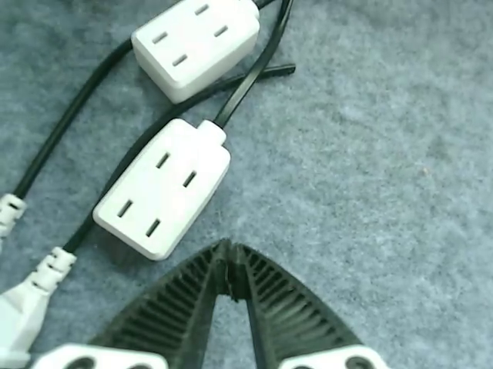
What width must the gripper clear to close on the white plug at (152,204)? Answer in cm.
3.0
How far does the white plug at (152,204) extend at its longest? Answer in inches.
2.2
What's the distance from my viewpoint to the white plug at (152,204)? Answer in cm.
12.3
